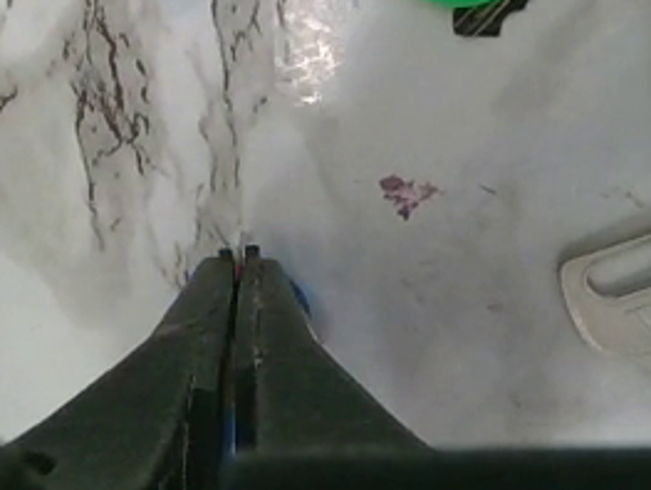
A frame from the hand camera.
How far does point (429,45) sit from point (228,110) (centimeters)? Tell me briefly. Just about 3.3 cm.
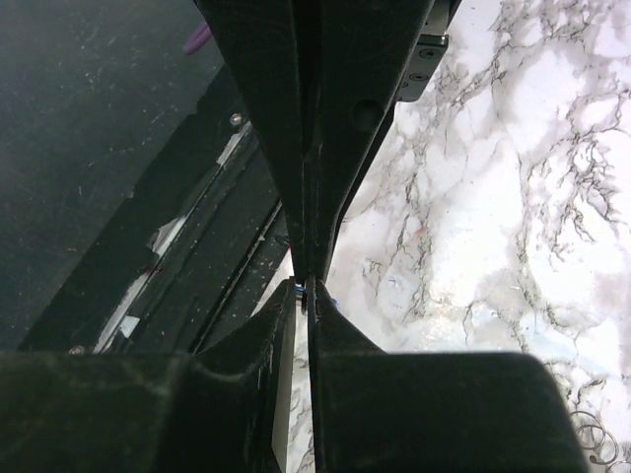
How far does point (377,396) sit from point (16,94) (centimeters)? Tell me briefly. Just about 51.2 cm.
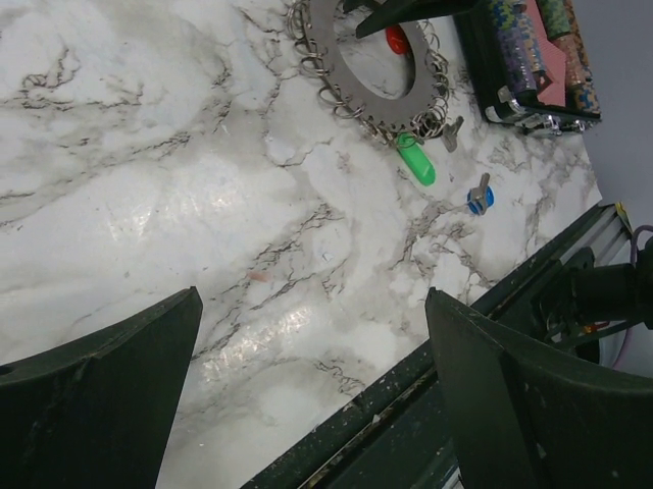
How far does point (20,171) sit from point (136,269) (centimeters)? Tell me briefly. Just about 5.8 cm.
